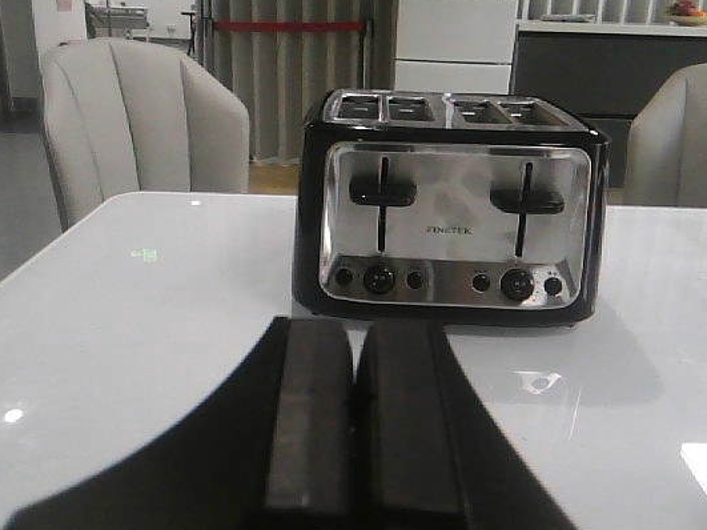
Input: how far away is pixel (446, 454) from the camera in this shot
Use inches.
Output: Looks like 3.2in.
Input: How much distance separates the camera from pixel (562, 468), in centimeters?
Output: I'd estimate 41.1cm.
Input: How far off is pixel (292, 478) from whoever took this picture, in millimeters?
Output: Maybe 77mm.
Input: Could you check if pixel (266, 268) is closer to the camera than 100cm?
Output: Yes
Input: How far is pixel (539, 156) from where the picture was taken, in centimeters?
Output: Around 51.2cm.
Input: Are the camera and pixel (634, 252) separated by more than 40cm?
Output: Yes
